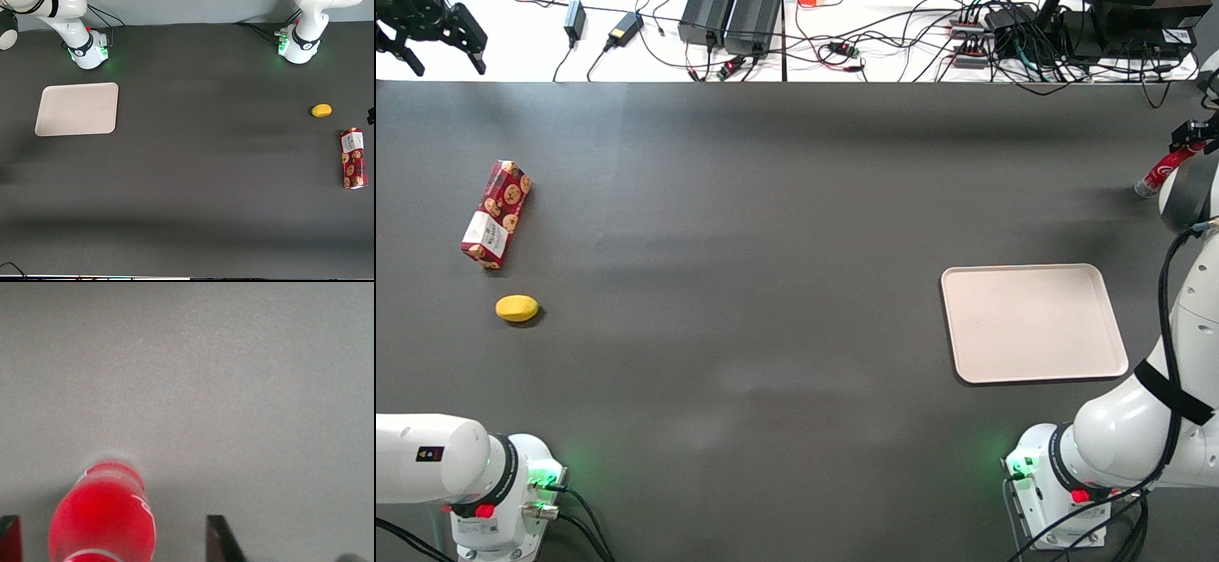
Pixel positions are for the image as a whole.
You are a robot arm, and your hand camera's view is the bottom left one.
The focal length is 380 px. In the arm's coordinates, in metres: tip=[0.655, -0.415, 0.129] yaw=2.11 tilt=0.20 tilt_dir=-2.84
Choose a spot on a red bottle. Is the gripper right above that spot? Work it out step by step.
Red bottle: pixel (100, 538)
Where the gripper would land: (108, 526)
Error right in the image ≈ -0.002 m
Error up in the image ≈ 0.000 m
Image right, in the arm's axes = (cos(yaw), sin(yaw)) = (cos(2.11), sin(2.11)) = (-0.513, 0.858)
Image up, in the arm's axes = (-sin(yaw), cos(yaw)) = (-0.858, -0.513)
Move = error right · image right + error up · image up = -0.002 · (-0.513, 0.858) + 0.000 · (-0.858, -0.513) = (0.001, -0.002) m
New position = tip + move = (0.655, -0.415) + (0.001, -0.002) = (0.656, -0.417) m
Length of the move = √(0.001² + (-0.002)²) = 0.002 m
Lined up (within 0.02 m)? 0.002 < 0.02, so yes
